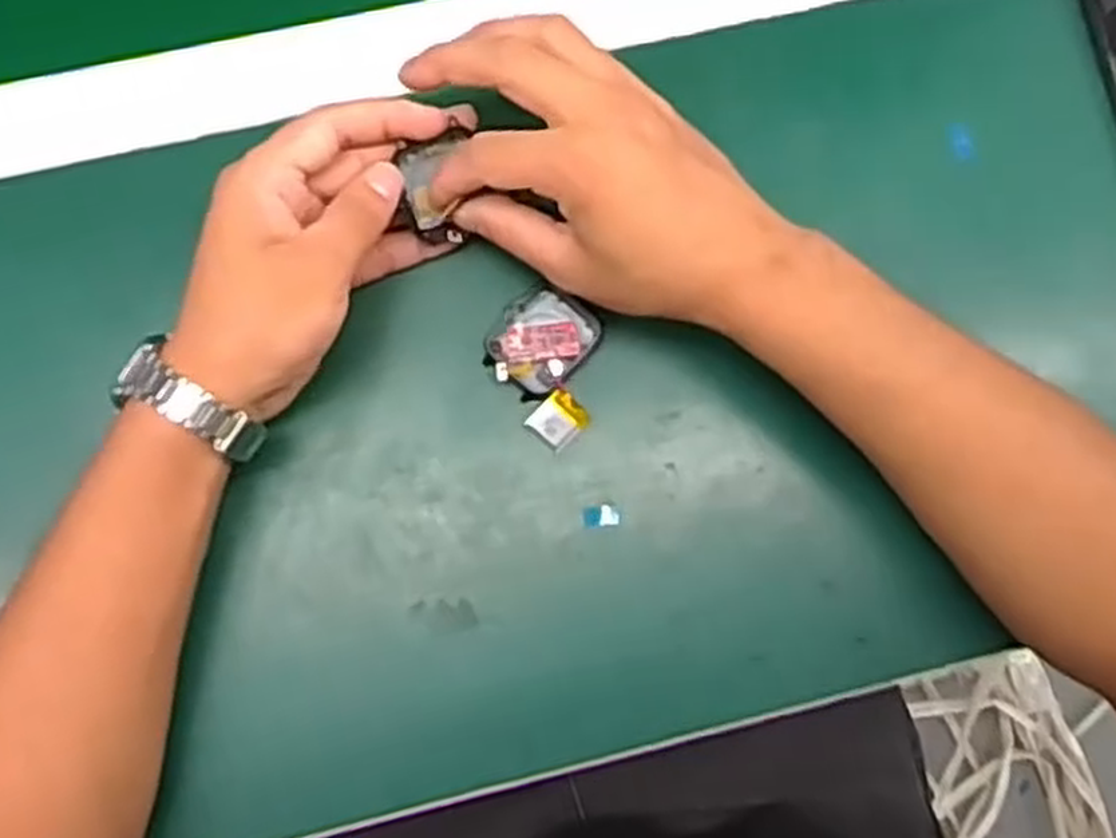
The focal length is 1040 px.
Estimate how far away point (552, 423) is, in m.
0.436
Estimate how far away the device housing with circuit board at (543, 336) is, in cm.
44.3
